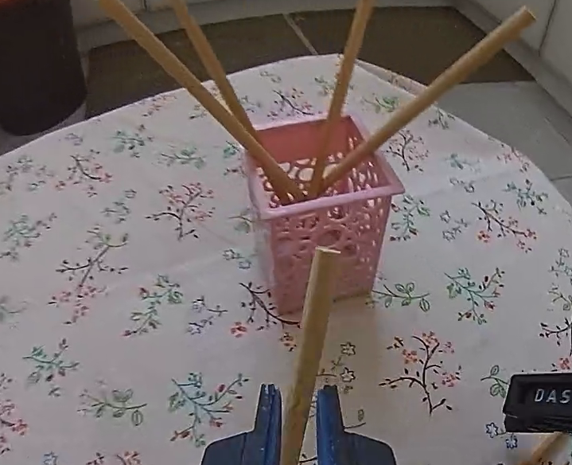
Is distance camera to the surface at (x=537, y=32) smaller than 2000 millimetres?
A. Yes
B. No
A
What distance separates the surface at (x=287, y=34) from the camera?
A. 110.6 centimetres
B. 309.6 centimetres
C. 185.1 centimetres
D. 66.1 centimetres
A
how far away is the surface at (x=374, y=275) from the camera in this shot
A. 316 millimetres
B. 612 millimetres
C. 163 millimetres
A
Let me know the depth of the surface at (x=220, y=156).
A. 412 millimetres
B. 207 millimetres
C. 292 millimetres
A
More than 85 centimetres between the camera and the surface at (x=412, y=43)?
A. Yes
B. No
A
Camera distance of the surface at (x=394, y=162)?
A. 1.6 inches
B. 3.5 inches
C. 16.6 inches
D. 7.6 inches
C
